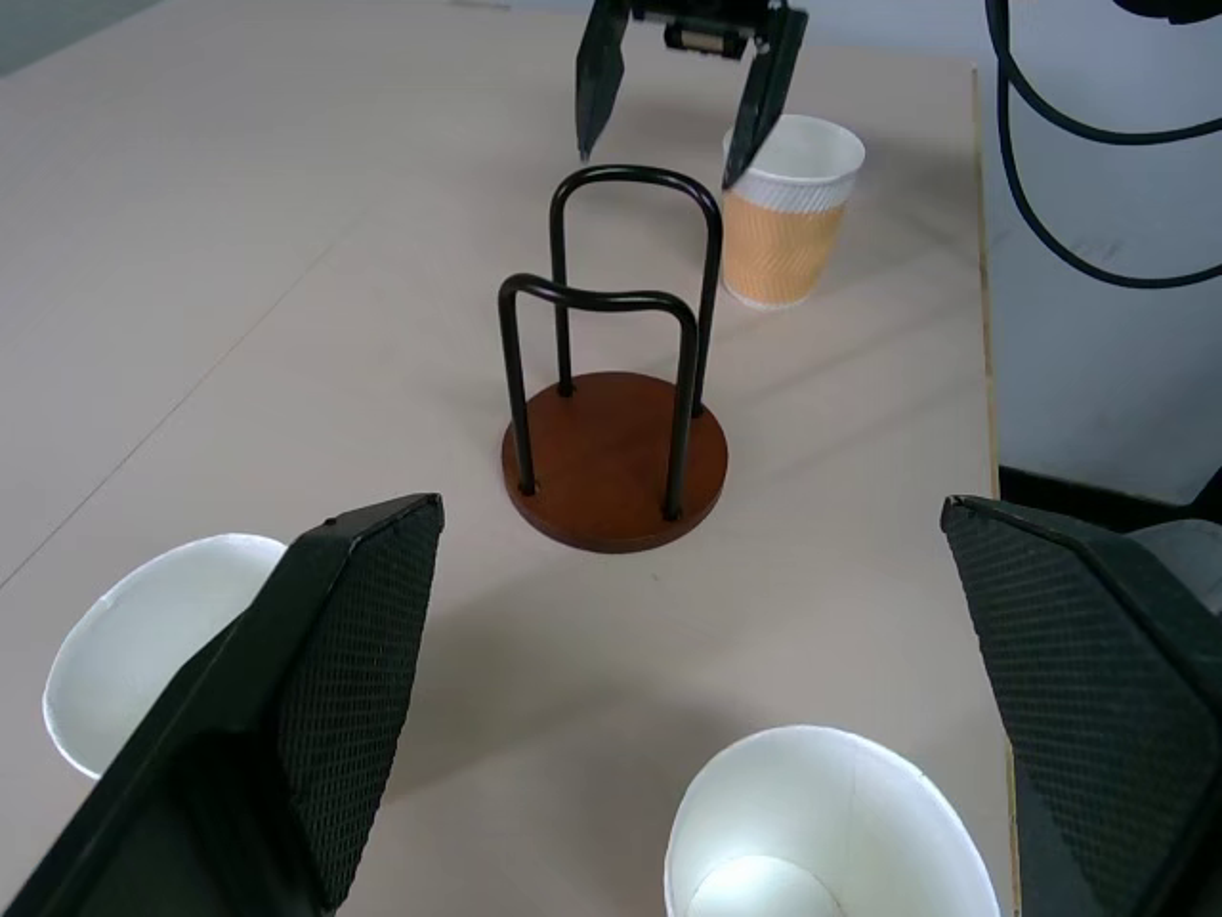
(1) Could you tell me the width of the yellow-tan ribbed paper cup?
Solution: 6.2cm
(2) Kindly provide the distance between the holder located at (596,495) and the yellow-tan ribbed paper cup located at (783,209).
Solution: 17.4cm
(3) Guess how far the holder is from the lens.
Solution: 32.8cm
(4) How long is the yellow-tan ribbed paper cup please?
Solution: 10.4cm
